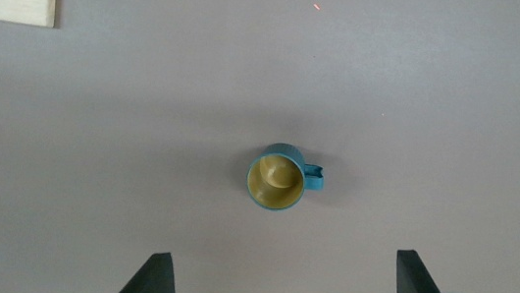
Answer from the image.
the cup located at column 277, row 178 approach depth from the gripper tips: 42 cm
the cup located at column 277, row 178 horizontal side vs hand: left
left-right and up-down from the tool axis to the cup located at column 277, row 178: left: 4 cm, down: 8 cm
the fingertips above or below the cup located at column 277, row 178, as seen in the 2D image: below
